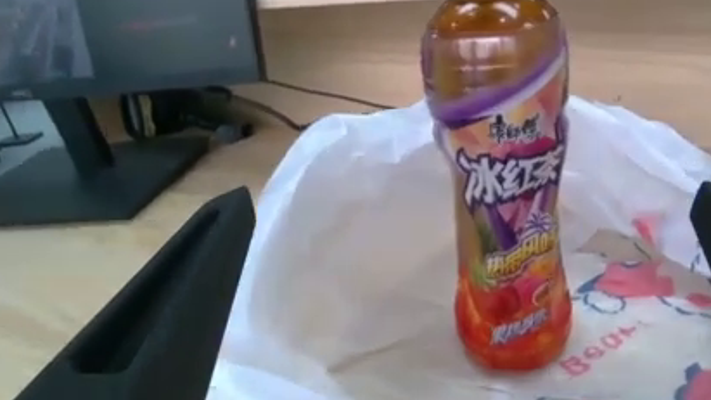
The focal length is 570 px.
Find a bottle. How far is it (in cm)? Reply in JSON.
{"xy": [493, 37], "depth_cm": 22.4}
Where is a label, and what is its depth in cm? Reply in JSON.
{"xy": [500, 137], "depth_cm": 23.6}
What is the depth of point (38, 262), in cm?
48.2
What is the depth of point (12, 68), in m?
0.537
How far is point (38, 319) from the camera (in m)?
0.406
